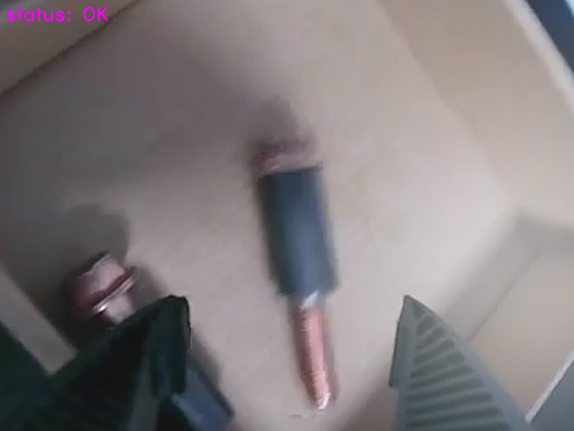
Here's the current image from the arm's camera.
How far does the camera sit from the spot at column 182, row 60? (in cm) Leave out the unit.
18.8
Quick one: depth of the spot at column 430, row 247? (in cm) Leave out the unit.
22.3
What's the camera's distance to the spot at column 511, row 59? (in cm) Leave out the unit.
20.4
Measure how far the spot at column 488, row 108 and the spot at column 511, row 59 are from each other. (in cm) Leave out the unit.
2.3
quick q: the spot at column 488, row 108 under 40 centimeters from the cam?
Yes
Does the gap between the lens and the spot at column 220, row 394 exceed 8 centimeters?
Yes
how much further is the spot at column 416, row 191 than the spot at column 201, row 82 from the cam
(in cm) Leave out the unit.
3.3
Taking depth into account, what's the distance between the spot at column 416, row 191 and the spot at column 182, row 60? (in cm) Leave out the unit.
9.4
